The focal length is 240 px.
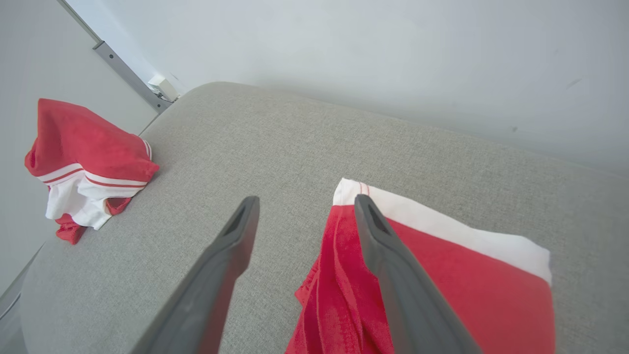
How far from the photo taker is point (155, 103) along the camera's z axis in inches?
37.58

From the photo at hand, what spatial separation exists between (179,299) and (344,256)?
93 millimetres

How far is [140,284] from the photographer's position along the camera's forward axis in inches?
10.16

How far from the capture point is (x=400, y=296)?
0.066 metres

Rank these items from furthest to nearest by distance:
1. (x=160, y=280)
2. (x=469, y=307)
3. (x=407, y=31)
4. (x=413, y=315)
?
1. (x=407, y=31)
2. (x=160, y=280)
3. (x=469, y=307)
4. (x=413, y=315)

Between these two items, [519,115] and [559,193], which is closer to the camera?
[559,193]

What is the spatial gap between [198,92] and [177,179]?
0.755ft

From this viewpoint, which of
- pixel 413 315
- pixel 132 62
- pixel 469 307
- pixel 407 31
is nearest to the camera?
pixel 413 315

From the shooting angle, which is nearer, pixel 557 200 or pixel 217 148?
pixel 557 200

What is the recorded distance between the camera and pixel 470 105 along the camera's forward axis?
0.353 m

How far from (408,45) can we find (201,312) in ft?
1.304

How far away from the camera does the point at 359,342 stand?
0.415ft

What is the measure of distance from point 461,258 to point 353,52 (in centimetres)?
37.0

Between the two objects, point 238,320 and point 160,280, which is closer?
point 238,320

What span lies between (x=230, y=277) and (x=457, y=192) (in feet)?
0.708

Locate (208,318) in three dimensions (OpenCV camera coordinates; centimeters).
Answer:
(-2.7, 3.1, 6.0)

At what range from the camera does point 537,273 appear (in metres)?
0.129

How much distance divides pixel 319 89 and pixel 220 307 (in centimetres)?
49.8

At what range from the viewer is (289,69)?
497 mm

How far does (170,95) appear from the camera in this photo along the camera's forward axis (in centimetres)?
96.1

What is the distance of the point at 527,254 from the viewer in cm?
13.4

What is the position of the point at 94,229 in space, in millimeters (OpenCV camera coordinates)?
(-318, 51, 335)

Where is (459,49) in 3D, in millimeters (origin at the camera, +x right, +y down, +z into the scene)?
(187, -187, 303)
